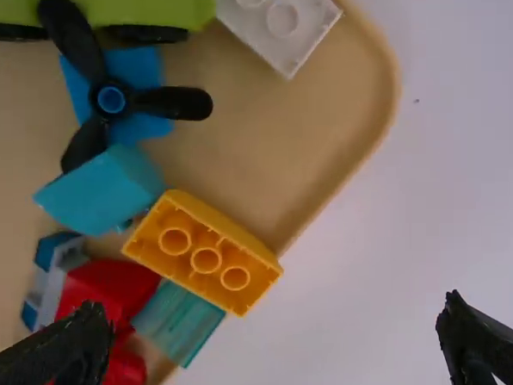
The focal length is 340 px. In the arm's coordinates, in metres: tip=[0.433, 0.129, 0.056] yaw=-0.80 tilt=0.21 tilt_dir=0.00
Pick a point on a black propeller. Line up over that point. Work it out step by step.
Black propeller: at (170, 103)
Where the gripper would land: (248, 229)
Gap right in the picture ~ -0.027 m
Gap up in the picture ~ 0.058 m
Picture right, in the arm's axes = (cos(yaw), sin(yaw)) = (cos(-0.80), sin(-0.80)) = (0.697, -0.717)
Picture up, in the arm's axes = (-sin(yaw), cos(yaw)) = (0.717, 0.697)
Move = gap right * picture right + gap up * picture up = -0.027 * (0.697, -0.717) + 0.058 * (0.717, 0.697) = (0.023, 0.060) m
Target = tip + move = (0.433, 0.129) + (0.023, 0.060) = (0.456, 0.189) m
Length of the move = sqrt(0.023**2 + 0.060**2) = 0.064 m
Already lined up (within 0.02 m)? 0.064 >= 0.02, so no
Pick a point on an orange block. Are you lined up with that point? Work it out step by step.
Orange block: at (205, 251)
Where the gripper would land: (248, 229)
Gap right in the picture ~ -0.020 m
Gap up in the picture ~ -0.007 m
Picture right, in the arm's axes = (cos(yaw), sin(yaw)) = (cos(-0.80), sin(-0.80)) = (0.697, -0.717)
Picture up, in the arm's axes = (-sin(yaw), cos(yaw)) = (0.717, 0.697)
Move = gap right * picture right + gap up * picture up = -0.020 * (0.697, -0.717) + (-0.007) * (0.717, 0.697) = (-0.019, 0.009) m
Target = tip + move = (0.433, 0.129) + (-0.019, 0.009) = (0.414, 0.138) m
Length of the move = sqrt((-0.019)**2 + 0.009**2) = 0.021 m
Lined up (within 0.02 m)? 0.021 >= 0.02, so no
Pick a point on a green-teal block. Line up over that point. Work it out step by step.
Green-teal block: at (179, 321)
Where the gripper would land: (248, 229)
Gap right in the picture ~ -0.034 m
Gap up in the picture ~ -0.039 m
Picture right, in the arm's axes = (cos(yaw), sin(yaw)) = (cos(-0.80), sin(-0.80)) = (0.697, -0.717)
Picture up, in the arm's axes = (-sin(yaw), cos(yaw)) = (0.717, 0.697)
Move = gap right * picture right + gap up * picture up = -0.034 * (0.697, -0.717) + (-0.039) * (0.717, 0.697) = (-0.052, -0.003) m
Target = tip + move = (0.433, 0.129) + (-0.052, -0.003) = (0.381, 0.126) m
Length of the move = sqrt((-0.052)**2 + (-0.003)**2) = 0.052 m
Already lined up (within 0.02 m)? 0.052 >= 0.02, so no
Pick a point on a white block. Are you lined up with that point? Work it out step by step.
White block: at (282, 27)
Where the gripper would land: (248, 229)
Gap right in the picture ~ 0.016 m
Gap up in the picture ~ 0.085 m
Picture right, in the arm's axes = (cos(yaw), sin(yaw)) = (cos(-0.80), sin(-0.80)) = (0.697, -0.717)
Picture up, in the arm's axes = (-sin(yaw), cos(yaw)) = (0.717, 0.697)
Move = gap right * picture right + gap up * picture up = 0.016 * (0.697, -0.717) + 0.085 * (0.717, 0.697) = (0.072, 0.048) m
Target = tip + move = (0.433, 0.129) + (0.072, 0.048) = (0.505, 0.177) m
Length of the move = sqrt(0.072**2 + 0.048**2) = 0.087 m
Lined up (within 0.02 m)? 0.087 >= 0.02, so no
